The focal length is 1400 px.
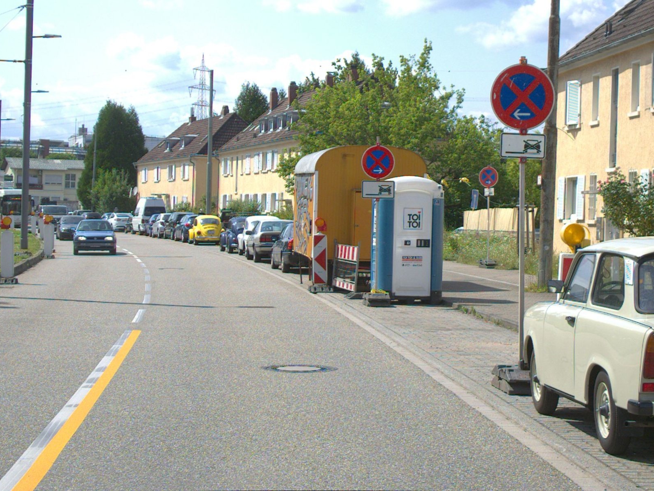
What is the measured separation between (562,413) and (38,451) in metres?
4.18

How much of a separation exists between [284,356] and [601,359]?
684 cm

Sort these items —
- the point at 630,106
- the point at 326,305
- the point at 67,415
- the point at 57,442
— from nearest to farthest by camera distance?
the point at 57,442
the point at 67,415
the point at 326,305
the point at 630,106

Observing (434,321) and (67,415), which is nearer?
(67,415)

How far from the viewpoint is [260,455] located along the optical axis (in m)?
9.20

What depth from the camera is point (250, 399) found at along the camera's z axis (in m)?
12.1

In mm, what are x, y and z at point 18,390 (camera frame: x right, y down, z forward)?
(-2778, 1296, 12587)

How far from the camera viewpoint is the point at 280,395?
40.6ft

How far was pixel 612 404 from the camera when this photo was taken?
9361 millimetres

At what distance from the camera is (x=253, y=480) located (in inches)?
327

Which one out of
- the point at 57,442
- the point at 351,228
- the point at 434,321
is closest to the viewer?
the point at 57,442

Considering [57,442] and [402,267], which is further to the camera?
[402,267]

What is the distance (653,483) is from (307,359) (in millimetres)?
7634

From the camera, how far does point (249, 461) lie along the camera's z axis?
9.03 meters

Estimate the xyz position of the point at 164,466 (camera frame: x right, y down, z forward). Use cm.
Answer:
(-102, 138, 879)

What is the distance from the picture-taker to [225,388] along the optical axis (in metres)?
12.8

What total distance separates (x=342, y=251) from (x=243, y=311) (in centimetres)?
650

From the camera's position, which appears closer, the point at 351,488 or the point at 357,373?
the point at 351,488

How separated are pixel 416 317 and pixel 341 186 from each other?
7.64 meters

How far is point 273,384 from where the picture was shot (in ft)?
43.3

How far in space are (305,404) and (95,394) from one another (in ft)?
6.21

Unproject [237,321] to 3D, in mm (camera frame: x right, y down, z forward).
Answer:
(-1332, 1125, 20748)

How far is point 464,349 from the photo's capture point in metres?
16.9
